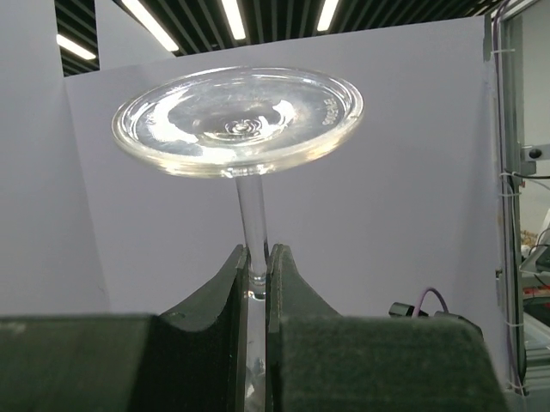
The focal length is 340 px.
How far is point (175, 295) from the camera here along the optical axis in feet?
2.91

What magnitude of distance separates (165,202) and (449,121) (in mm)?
708

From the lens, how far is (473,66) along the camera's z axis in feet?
2.50

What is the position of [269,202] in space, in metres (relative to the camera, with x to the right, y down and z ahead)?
(-0.021, -0.020, 0.820)

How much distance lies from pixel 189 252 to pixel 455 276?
0.67m

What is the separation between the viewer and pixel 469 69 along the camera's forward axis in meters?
0.76

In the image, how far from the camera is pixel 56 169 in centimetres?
74.2

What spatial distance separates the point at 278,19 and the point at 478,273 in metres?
3.03

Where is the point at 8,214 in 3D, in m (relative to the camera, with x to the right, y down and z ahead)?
(-0.493, 0.007, 0.608)

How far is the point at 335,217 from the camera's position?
822 millimetres

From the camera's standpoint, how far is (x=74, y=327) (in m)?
0.03

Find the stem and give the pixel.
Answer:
(254, 223)

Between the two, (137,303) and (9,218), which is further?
(137,303)

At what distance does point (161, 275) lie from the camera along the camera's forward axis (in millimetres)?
877

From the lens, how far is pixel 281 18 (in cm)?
312.2

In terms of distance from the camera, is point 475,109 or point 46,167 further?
point 475,109

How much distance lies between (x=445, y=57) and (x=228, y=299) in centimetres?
86.2
